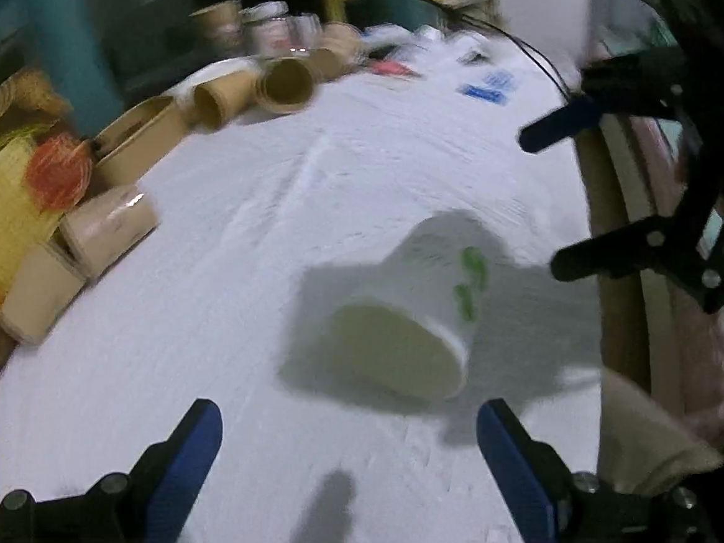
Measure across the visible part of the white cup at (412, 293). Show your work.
Real span ~ 9.4 cm
Opposite edges: (390, 388), (431, 218)
Span in the image = sqrt((431 - 390)**2 + (388 - 218)**2) = 175 px
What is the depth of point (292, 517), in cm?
17.3
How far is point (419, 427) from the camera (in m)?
0.194
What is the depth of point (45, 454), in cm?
20.9
